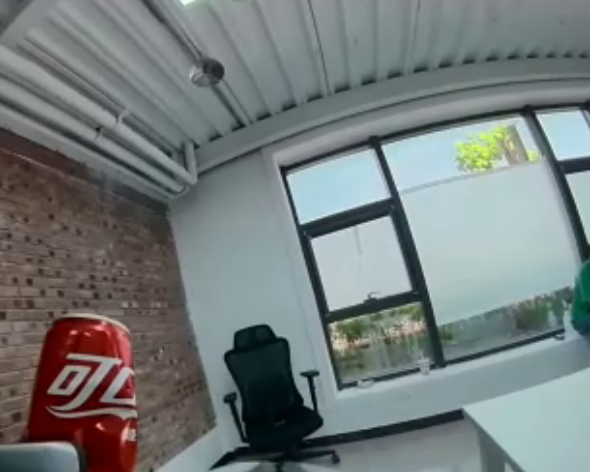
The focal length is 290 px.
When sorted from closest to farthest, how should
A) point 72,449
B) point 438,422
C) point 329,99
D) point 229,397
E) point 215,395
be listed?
1. point 72,449
2. point 229,397
3. point 438,422
4. point 215,395
5. point 329,99

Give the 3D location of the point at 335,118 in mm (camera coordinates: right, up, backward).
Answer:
(350, 1027, -2605)

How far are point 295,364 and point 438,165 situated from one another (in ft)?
7.37

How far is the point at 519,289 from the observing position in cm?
226.8

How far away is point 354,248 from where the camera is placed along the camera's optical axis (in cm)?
264.1

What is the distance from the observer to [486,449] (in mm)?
486

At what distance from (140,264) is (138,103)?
1209 millimetres

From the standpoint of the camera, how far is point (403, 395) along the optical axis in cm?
197.9

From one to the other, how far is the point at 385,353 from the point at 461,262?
41.28 inches

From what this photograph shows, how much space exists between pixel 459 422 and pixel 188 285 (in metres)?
2.60

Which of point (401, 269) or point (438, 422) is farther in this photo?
point (401, 269)

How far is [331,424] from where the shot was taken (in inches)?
79.16

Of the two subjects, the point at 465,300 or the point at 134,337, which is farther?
the point at 465,300

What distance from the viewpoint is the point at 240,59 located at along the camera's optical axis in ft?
6.63

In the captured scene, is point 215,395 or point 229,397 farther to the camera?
point 215,395

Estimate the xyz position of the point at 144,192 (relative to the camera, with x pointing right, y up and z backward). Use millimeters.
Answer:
(-1316, 435, -2485)

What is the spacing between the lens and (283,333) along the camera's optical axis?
2298 millimetres

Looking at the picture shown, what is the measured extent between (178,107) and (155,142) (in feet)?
1.36

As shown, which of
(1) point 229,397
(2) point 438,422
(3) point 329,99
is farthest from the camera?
(3) point 329,99

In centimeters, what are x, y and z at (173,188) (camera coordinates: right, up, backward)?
(-105.6, 45.0, -252.9)

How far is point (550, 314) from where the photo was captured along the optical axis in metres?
2.16

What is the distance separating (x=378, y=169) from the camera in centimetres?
279.7

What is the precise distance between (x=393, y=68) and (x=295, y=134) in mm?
1010
